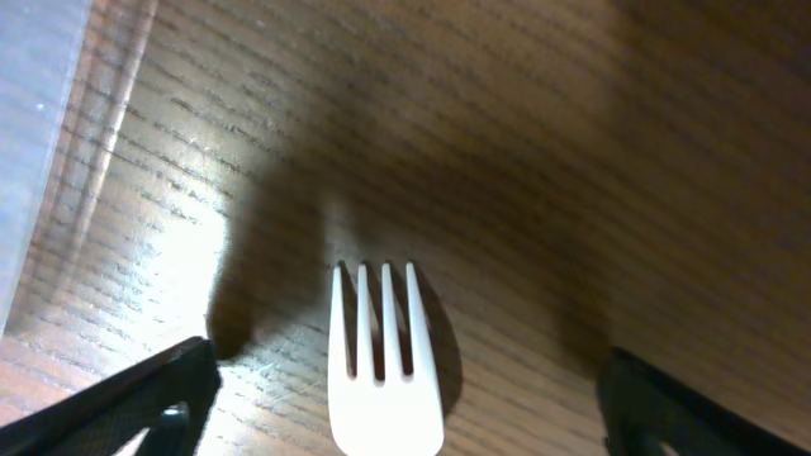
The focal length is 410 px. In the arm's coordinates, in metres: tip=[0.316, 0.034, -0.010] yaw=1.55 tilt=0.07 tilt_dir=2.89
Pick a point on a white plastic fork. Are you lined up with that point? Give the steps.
White plastic fork: at (384, 412)
Going straight down, the gripper lands at: (400, 377)
Offset right in the image ≈ -0.004 m
Offset up in the image ≈ -0.006 m
Image right, in the arm's axes = (cos(yaw), sin(yaw)) = (cos(1.55), sin(1.55)) = (0.021, 1.000)
Image up, in the arm's axes = (-sin(yaw), cos(yaw)) = (-1.000, 0.021)
Move = offset right × image right + offset up × image up = -0.004 × (0.021, 1.000) + (-0.006) × (-1.000, 0.021) = (0.006, -0.004) m
Goal = tip + move = (0.316, 0.034) + (0.006, -0.004) = (0.322, 0.030) m
Length of the move = √(0.006² + (-0.004)²) = 0.007 m
Lined up (within 0.02 m)? 0.007 < 0.02, so yes
